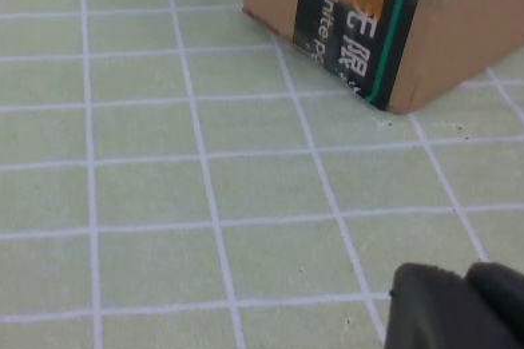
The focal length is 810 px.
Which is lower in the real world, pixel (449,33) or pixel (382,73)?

pixel (382,73)

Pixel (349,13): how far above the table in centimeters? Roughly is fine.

4

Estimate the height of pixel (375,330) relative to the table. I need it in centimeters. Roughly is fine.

0

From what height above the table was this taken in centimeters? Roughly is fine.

24

